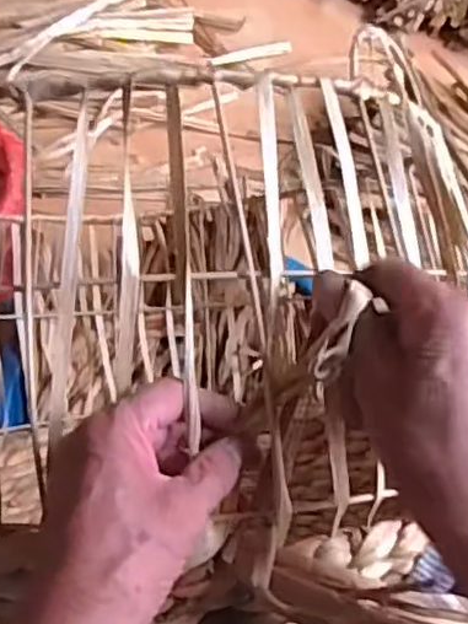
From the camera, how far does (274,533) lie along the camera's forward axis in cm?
36.3

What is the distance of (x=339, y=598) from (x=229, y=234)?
58.1cm

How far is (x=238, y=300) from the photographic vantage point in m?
0.883

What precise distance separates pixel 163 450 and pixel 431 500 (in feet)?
0.438

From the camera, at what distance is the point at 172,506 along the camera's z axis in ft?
1.037

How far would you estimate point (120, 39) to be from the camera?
3.865 ft

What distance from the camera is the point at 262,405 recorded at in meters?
0.369

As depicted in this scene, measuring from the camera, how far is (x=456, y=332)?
31.9 centimetres

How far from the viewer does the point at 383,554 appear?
40.7 centimetres

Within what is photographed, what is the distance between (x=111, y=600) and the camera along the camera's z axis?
0.917ft

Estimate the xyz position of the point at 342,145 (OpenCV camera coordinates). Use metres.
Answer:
(0.058, -0.090, 0.412)

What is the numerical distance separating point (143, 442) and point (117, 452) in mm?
15

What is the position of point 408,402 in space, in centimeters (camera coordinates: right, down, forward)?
(7.3, 4.0, 31.4)

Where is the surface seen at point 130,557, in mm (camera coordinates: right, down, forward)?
(-43, 102, 291)

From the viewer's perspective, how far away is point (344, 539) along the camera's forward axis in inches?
15.64
